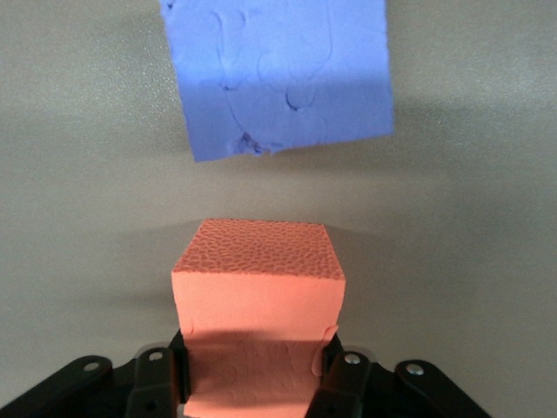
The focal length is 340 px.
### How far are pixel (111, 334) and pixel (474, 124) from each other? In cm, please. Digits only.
21.8

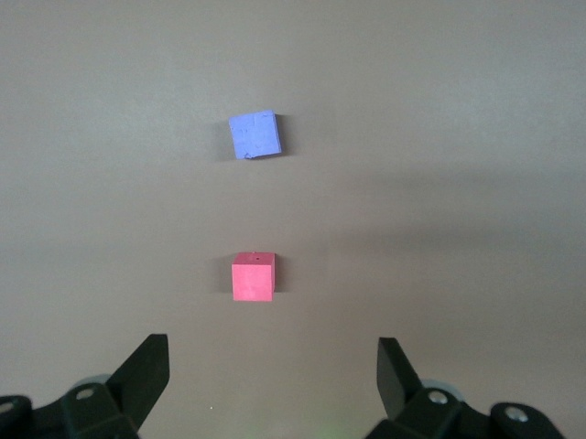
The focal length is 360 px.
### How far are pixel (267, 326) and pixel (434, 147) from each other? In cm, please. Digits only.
40.5

